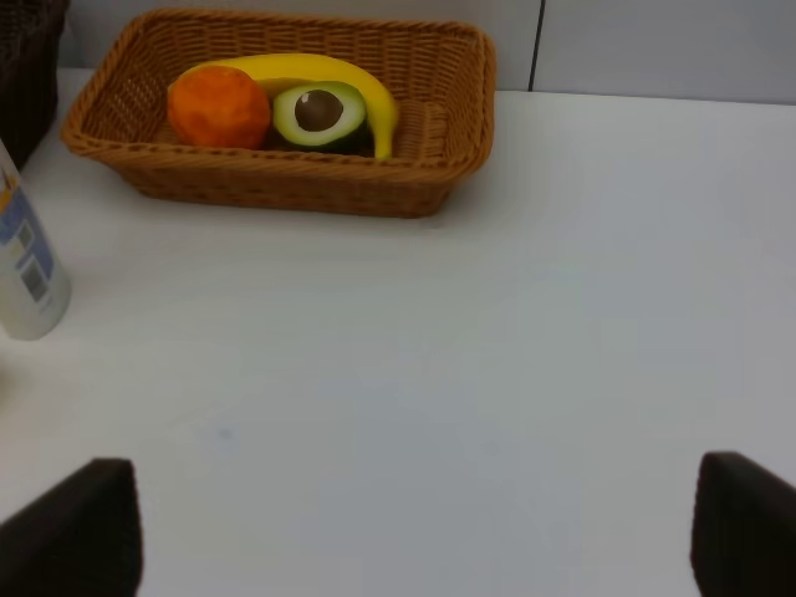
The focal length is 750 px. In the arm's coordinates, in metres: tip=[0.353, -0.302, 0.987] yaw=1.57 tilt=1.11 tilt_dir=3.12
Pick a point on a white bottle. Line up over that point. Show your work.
White bottle: at (34, 282)
Where the gripper would land: below the picture
Gap right in the picture ≈ -0.217 m
Gap up in the picture ≈ 0.259 m
Picture right, in the arm's axes = (cos(yaw), sin(yaw)) = (cos(1.57), sin(1.57)) = (0.001, 1.000)
Picture up, in the arm's axes = (-sin(yaw), cos(yaw)) = (-1.000, 0.001)
Move = gap right · picture right + gap up · picture up = -0.217 · (0.001, 1.000) + 0.259 · (-1.000, 0.001) = (-0.259, -0.217) m
Target = tip + move = (0.353, -0.302) + (-0.259, -0.217) = (0.094, -0.519) m
Length of the move = √((-0.259)² + (-0.217)²) = 0.338 m
Already lined up (within 0.02 m)? 0.338 ≥ 0.02, so no
